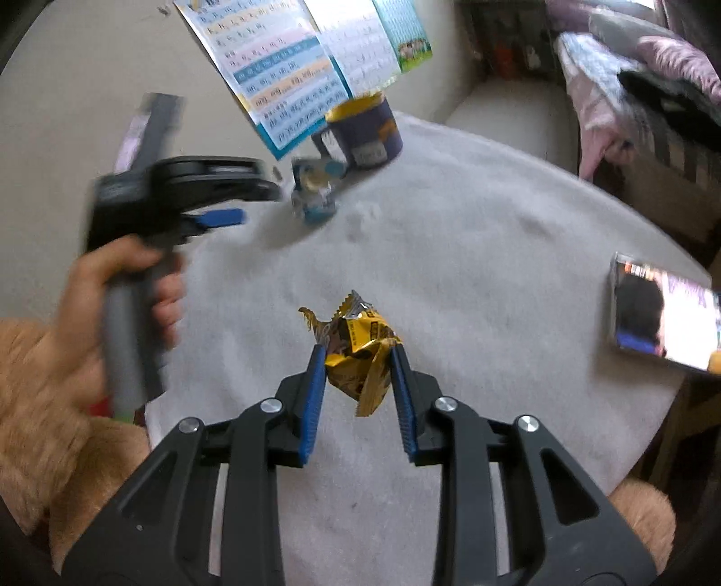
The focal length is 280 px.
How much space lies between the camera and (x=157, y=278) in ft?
0.448

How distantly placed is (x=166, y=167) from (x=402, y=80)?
1.218 meters

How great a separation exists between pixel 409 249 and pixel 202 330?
9.61 inches

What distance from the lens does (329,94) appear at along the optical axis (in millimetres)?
731

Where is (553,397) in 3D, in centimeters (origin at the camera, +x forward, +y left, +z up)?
(12.2, -11.3, -6.7)

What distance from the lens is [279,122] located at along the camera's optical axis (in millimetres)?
645

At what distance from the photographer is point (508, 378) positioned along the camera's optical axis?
0.463 ft

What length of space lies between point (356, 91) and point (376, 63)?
197 mm

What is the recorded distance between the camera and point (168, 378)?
255 millimetres

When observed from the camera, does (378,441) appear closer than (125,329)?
No

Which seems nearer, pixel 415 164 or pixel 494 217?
pixel 494 217

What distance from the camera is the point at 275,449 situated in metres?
0.064

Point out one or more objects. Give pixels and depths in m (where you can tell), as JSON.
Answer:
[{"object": "cloth-covered desk", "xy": [473, 235], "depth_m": 0.214}, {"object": "crumpled yellow wrapper", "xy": [358, 356], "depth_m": 0.119}, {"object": "shiny flat packet", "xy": [663, 316]}]

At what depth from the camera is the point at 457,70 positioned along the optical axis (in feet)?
4.259

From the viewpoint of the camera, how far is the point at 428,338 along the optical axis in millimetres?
179

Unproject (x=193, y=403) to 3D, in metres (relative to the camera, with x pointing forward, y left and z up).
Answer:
(0.220, 0.163, -0.119)

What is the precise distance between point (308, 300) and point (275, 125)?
622 millimetres

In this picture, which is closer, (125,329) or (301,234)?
(125,329)
